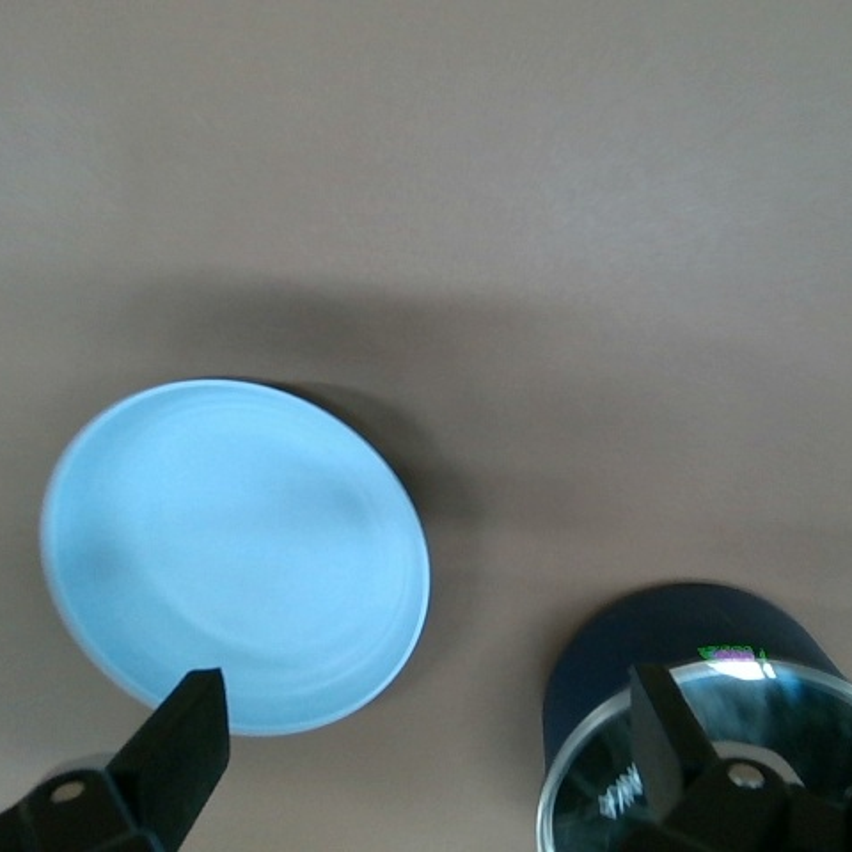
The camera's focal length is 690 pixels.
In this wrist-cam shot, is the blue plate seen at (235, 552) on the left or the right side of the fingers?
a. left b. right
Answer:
a
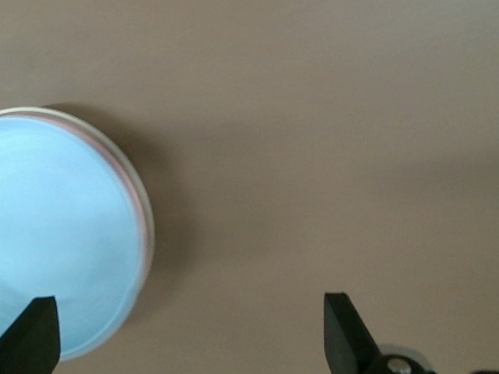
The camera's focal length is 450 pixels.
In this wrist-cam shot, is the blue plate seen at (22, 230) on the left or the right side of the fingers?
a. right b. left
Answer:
b
